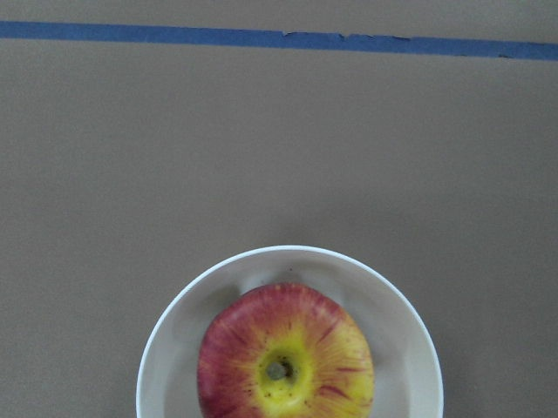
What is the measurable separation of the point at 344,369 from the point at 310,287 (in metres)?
0.036

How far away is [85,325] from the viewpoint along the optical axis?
20.9cm

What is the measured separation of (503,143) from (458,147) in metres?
0.024

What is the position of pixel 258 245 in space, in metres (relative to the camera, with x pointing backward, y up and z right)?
(-0.212, -0.018, -0.011)

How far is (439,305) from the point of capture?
0.208m

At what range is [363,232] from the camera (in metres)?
0.212

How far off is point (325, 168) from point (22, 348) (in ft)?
0.603

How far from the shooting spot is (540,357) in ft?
0.674

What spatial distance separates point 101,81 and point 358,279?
171 millimetres

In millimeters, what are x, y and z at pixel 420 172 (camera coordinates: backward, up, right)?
(-214, 20, 75)

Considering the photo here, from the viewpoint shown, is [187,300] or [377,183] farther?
[377,183]

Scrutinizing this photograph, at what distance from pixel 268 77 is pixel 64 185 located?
0.404ft

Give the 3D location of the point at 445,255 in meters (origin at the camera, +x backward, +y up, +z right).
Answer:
(-0.210, -0.023, 0.087)

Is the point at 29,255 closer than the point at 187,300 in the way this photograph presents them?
No

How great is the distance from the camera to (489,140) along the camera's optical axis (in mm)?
215

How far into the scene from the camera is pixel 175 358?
180mm

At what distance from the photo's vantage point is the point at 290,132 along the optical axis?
0.710 feet

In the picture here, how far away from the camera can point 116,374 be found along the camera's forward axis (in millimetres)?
207

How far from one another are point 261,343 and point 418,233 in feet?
0.331

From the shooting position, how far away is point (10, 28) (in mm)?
222
